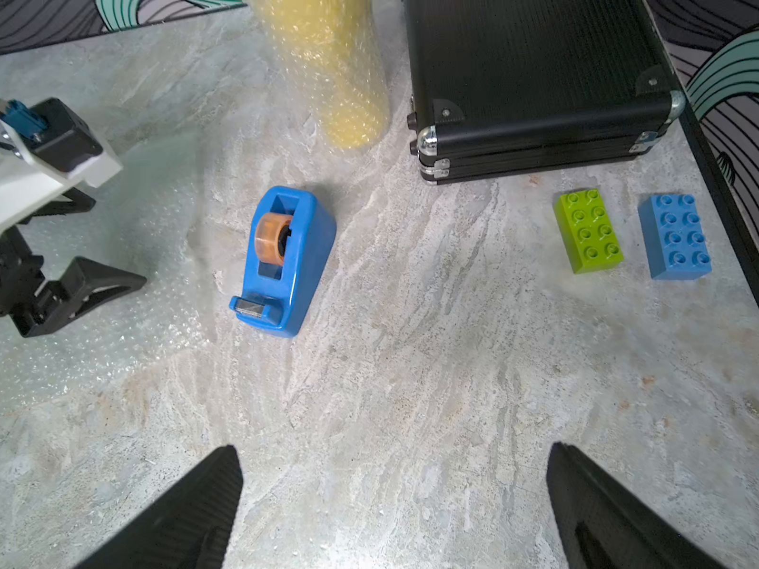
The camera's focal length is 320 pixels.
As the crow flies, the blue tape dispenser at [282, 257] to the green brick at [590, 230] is 259 millimeters.
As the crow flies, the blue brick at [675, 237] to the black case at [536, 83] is 163 millimeters.
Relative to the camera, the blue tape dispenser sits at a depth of 274 millimeters.
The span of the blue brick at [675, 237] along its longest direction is 68 millimeters.
